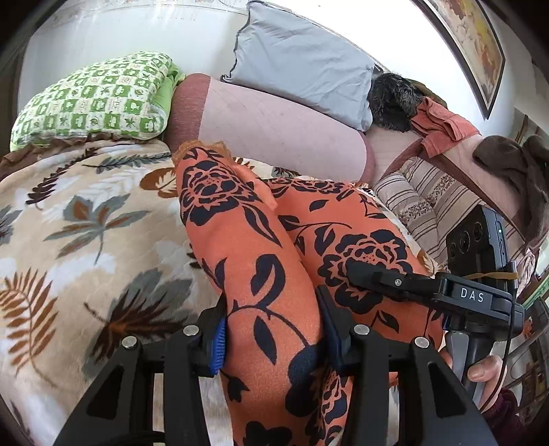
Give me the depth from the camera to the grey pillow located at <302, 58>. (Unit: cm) about 52.9 cm
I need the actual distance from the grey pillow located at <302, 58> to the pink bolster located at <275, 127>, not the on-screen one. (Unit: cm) about 30.8 cm
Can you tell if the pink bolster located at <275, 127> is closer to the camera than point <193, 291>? no
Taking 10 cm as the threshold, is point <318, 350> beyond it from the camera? no
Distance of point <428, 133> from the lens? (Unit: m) about 0.631 m
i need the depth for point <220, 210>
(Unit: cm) about 13.1 cm
